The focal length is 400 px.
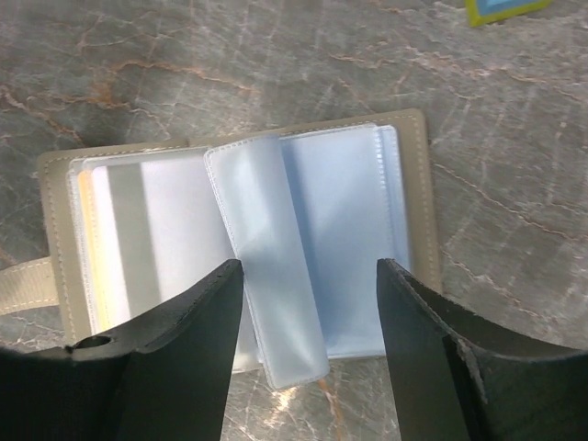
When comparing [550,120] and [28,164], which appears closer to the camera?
[550,120]

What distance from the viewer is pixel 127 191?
160mm

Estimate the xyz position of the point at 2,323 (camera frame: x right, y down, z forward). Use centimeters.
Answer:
(-13.7, 4.9, 19.2)

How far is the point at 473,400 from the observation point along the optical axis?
60mm

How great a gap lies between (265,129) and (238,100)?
0.017 metres

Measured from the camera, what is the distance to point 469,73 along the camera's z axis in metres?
0.165

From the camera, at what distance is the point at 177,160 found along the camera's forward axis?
16.3cm

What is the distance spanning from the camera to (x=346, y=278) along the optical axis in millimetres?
161

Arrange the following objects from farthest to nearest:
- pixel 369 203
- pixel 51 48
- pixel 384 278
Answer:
pixel 51 48
pixel 369 203
pixel 384 278

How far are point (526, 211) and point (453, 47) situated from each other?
0.253 ft

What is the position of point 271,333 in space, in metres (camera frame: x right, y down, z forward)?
(-0.009, 0.046, 0.160)

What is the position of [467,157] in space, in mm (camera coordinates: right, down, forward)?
(75, -27, 167)

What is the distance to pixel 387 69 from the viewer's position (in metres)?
0.168

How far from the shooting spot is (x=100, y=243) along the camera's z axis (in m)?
0.163

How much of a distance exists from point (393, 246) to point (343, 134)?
0.050 meters

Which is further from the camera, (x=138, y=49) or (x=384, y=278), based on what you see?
(x=138, y=49)

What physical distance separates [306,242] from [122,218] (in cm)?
7.4

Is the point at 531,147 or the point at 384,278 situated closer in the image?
the point at 384,278

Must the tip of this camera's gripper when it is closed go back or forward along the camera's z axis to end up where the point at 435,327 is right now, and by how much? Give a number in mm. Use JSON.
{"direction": "back", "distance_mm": 68}

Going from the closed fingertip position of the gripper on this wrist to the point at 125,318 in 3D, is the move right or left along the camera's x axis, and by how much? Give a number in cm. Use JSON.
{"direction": "left", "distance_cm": 7.5}

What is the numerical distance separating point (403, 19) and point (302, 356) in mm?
147

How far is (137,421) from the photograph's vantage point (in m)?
0.064

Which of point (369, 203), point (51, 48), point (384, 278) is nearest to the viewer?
point (384, 278)

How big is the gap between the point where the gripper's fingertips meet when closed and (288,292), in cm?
1.6

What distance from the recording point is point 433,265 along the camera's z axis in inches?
6.74

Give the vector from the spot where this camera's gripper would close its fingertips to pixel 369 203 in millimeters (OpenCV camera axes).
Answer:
(24, -24, 9)

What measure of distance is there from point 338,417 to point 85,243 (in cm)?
13.5
